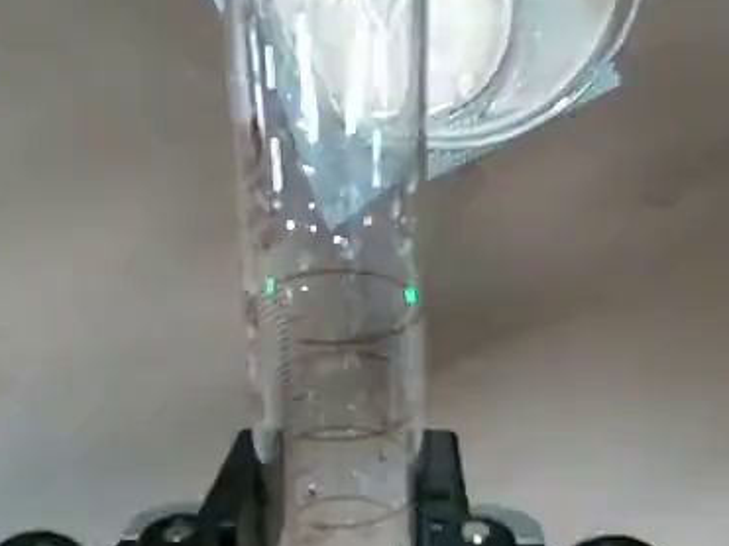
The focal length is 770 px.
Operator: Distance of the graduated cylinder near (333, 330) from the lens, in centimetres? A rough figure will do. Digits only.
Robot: 12
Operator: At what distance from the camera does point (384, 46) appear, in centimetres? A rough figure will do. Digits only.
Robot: 10
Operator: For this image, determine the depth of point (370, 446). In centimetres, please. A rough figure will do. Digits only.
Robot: 12
